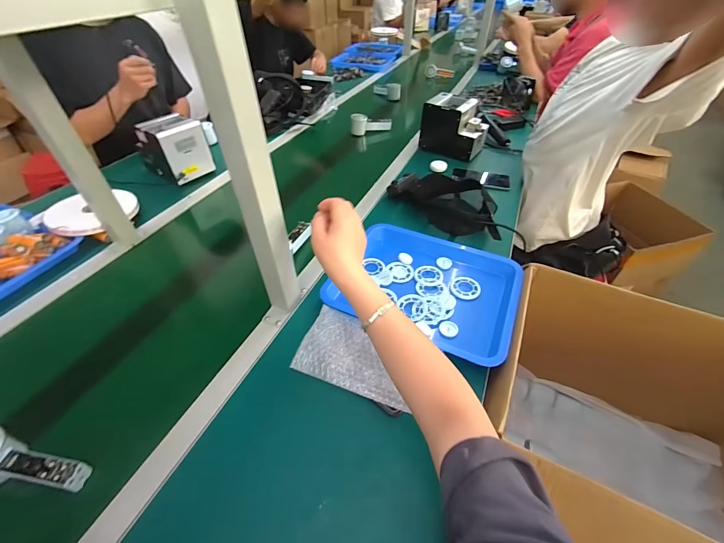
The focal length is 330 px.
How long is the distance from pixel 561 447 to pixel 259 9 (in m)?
1.99

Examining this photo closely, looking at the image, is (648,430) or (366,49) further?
(366,49)

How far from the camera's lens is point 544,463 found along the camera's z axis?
39.9 cm

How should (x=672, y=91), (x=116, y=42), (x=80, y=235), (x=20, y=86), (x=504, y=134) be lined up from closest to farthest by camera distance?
(x=20, y=86) < (x=672, y=91) < (x=80, y=235) < (x=116, y=42) < (x=504, y=134)

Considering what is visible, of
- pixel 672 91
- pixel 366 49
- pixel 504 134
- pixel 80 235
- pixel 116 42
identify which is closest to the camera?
pixel 672 91

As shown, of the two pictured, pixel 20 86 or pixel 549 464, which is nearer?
pixel 549 464

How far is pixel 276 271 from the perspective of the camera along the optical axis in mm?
519

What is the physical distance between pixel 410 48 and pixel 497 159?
1.40 metres

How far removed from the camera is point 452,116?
0.95 m

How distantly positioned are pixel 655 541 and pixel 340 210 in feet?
1.73

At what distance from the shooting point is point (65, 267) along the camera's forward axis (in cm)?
69.5

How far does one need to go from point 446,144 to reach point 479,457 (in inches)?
36.71

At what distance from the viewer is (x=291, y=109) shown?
127.8 cm

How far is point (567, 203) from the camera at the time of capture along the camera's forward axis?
799mm

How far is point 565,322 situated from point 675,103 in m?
0.48

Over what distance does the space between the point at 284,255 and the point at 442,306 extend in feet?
0.96

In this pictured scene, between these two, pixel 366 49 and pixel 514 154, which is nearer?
pixel 514 154

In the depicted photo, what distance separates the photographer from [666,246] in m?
1.17

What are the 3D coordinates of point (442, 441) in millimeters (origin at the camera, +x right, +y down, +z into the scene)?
(85, 178, 343)

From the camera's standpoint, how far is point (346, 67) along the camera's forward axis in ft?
5.67

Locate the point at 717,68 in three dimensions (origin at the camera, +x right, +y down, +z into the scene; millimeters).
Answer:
(584, -332, 527)

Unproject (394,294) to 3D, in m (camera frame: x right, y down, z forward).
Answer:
(0.062, 0.045, 0.619)

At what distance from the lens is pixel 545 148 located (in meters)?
0.81
